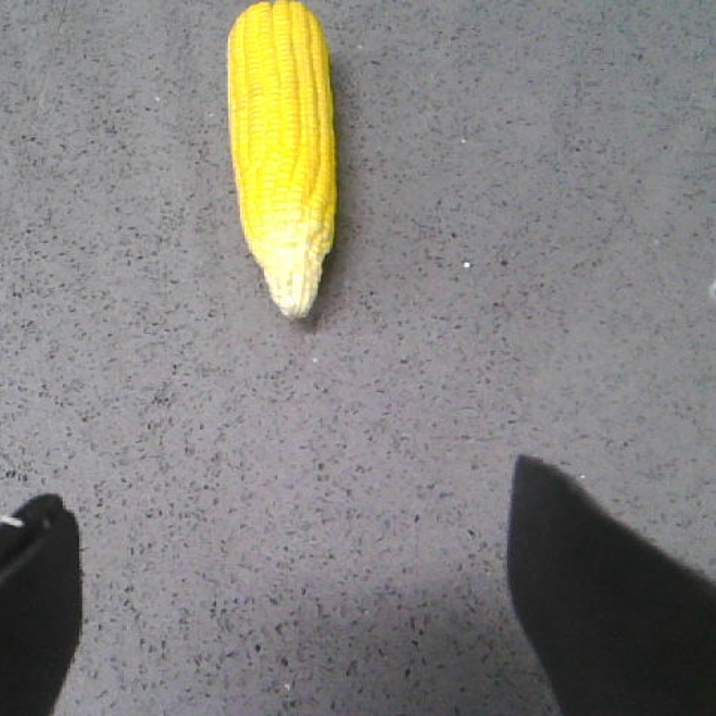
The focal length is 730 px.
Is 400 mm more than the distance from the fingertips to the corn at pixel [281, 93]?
Yep.

